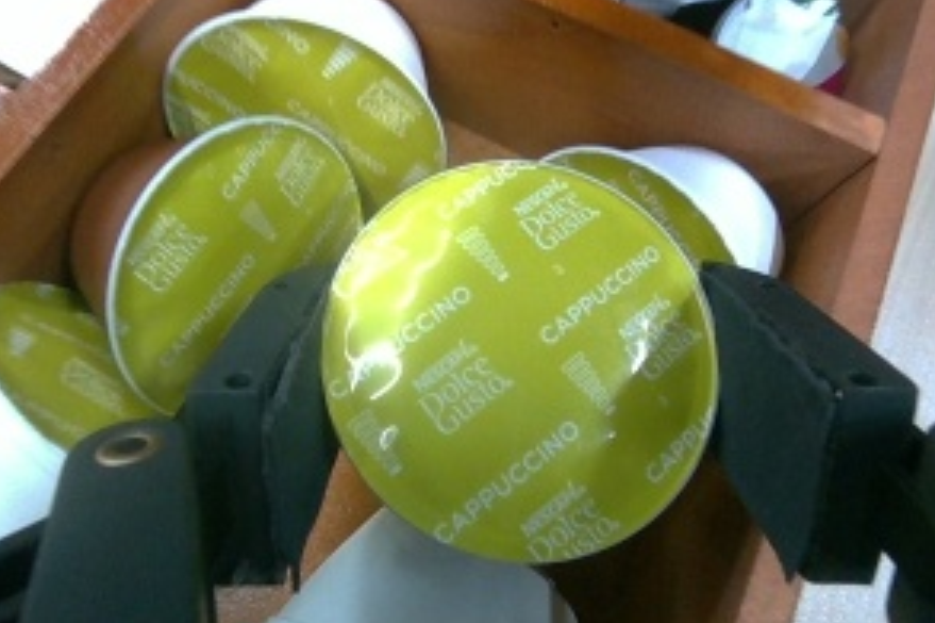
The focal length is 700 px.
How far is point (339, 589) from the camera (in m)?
0.098
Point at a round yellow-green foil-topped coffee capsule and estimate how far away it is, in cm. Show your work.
Position in the image: (521, 349)
Endpoints: (520, 161), (520, 560)
Size in the image = 560 − 161 = 399 px
Actual size ≈ 4.8 cm
Depth = focal length × actual size ÷ size in the image = 700 × 4.8 ÷ 399 = 8.4 cm
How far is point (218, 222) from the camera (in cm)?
10.8
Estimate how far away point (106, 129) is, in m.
0.117
